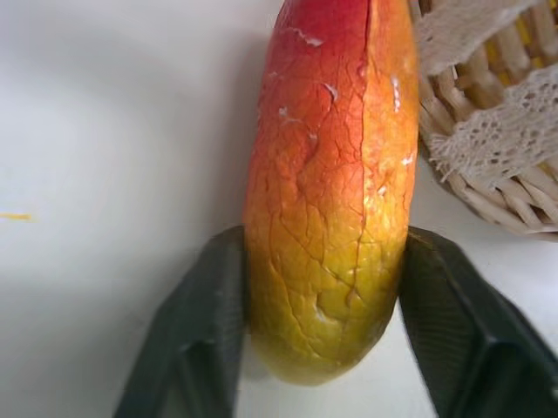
Prompt: How long would a straight line from the point at [78, 293] to the point at [443, 53] be (inches)? Tell me briefly.
Response: They're about 5.4 inches apart.

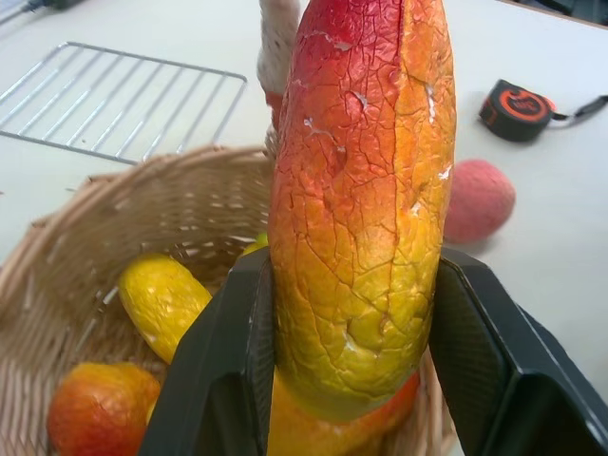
Prompt: How long would a straight line from the point at [118, 244] to the point at [75, 67] be (inches)? Tell me briefly.
Response: They're about 12.8 inches apart.

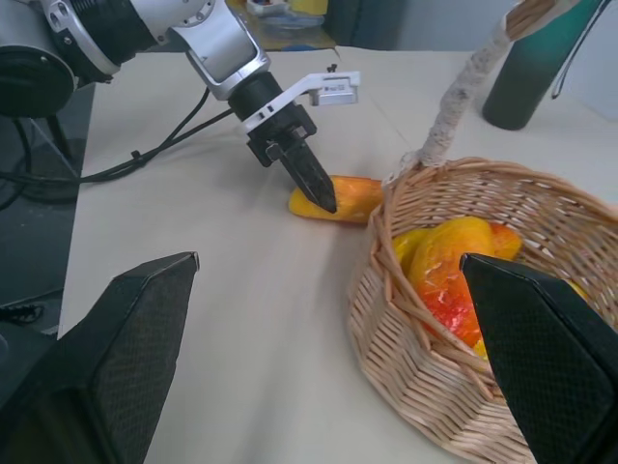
Prompt: How long would a straight line from the point at [540, 314] to the point at [302, 209] be (inches)? Tell me briefly.
Response: They're about 11.6 inches apart.

